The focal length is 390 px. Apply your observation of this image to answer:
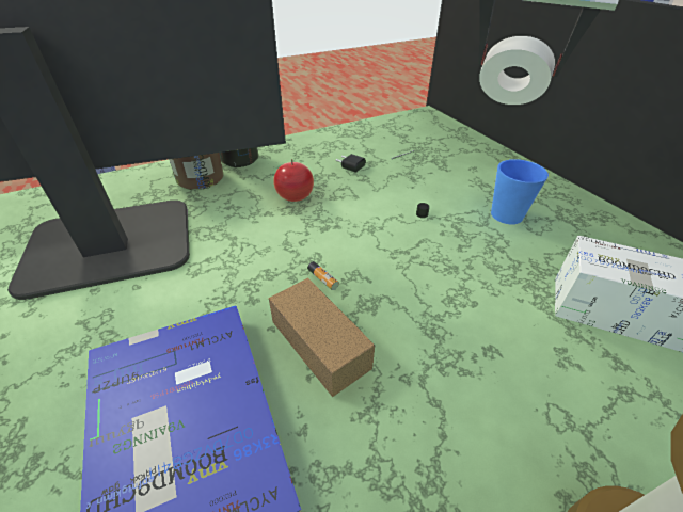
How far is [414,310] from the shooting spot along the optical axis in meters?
0.474

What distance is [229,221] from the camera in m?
0.610

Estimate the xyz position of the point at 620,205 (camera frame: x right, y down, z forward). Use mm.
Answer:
(463, -84, 639)

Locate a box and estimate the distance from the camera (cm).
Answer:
(322,335), 39.1 cm

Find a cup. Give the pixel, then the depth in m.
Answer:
(515, 192), 0.563 m

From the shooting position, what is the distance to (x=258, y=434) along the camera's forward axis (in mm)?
328

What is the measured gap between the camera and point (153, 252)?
0.538 meters

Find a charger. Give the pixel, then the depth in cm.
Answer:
(352,162), 71.8 cm

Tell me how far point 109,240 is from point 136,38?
25.8 cm

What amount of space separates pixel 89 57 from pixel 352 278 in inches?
15.31

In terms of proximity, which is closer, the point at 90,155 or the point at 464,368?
the point at 464,368

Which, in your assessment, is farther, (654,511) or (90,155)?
(90,155)

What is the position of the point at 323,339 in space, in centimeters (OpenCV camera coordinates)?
(-1.8, 8.4, 38.7)

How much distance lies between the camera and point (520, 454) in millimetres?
348

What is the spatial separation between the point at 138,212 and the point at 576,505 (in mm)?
646

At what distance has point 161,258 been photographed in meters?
0.528

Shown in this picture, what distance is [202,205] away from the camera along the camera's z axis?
64.3 centimetres

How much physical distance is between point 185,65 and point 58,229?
0.329m

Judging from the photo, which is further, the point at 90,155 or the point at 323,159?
the point at 323,159

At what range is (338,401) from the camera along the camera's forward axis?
38.5 centimetres
